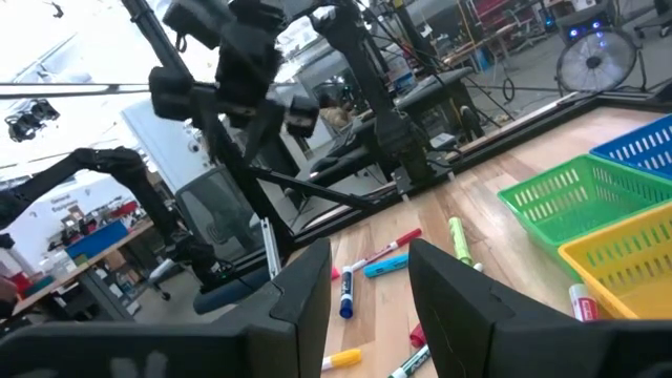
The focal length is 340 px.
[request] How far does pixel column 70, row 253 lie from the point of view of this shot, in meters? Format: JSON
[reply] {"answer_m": 3.0}
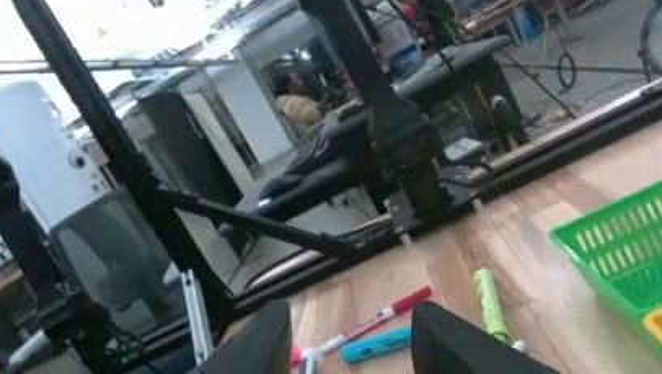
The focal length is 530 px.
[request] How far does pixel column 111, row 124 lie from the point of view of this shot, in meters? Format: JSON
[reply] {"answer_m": 0.7}
